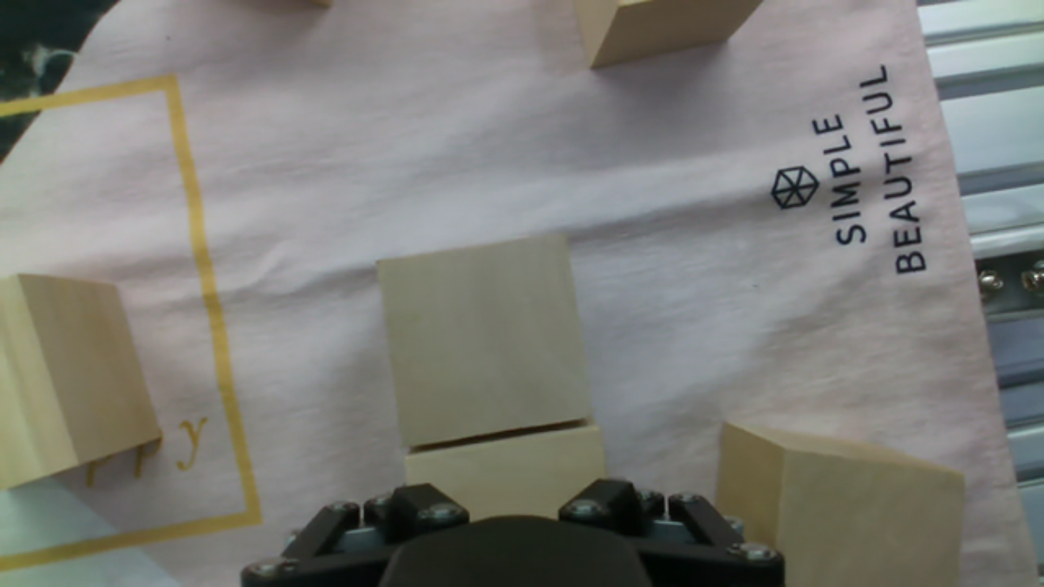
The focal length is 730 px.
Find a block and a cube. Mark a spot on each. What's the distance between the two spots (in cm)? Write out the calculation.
Block: at (77, 416), depth ≈ 22.6 cm
Cube: at (480, 300), depth ≈ 22.5 cm
Difference across the image ≈ 12.8 cm
Depth difference = 22.6 - 22.5 = 0.1 cm
Total distance = √(difference across the image² + depth difference²) = √(12.8² + 0.1²) = 12.8 cm
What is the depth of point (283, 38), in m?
0.284
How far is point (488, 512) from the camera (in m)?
0.223
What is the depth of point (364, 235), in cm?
28.2
